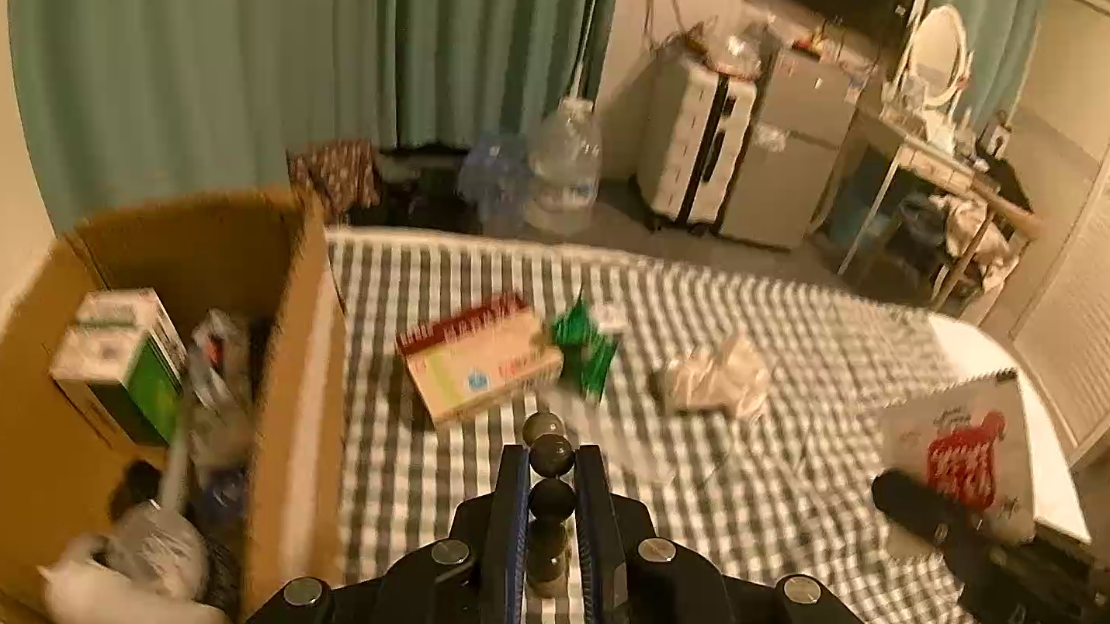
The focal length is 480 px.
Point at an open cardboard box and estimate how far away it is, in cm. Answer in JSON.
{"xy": [286, 367], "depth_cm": 18.8}
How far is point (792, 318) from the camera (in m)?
0.47
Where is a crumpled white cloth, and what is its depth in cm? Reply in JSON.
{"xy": [710, 378], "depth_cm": 36.3}
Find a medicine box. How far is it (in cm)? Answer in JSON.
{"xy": [481, 363], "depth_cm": 33.8}
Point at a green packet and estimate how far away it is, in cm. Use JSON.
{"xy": [584, 346], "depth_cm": 36.3}
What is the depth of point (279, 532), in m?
0.15
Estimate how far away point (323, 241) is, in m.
0.27
